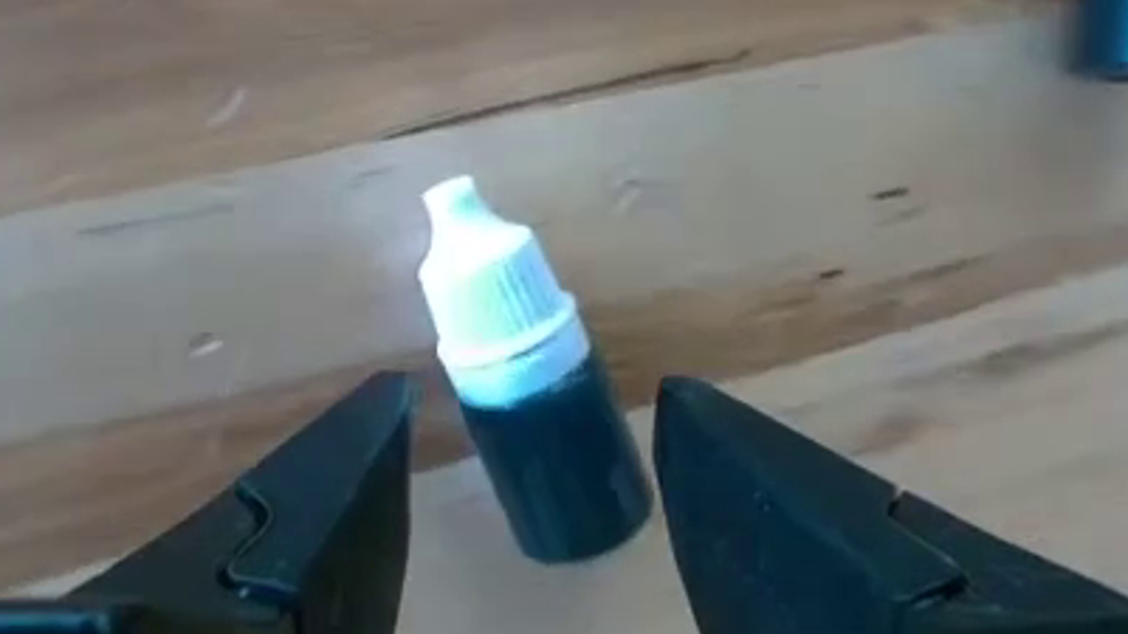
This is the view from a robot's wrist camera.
<question>Before I do anything, I need to know how wide the dark food coloring bottle is. Measure in cm.</question>
<answer>Around 1.7 centimetres</answer>
<question>Need depth of the dark food coloring bottle from the camera. Measure in cm.</question>
<answer>Around 10.8 centimetres</answer>
<question>How long would the dark food coloring bottle be if I held it up to a ruler (cm)?</question>
<answer>Around 5.0 centimetres</answer>
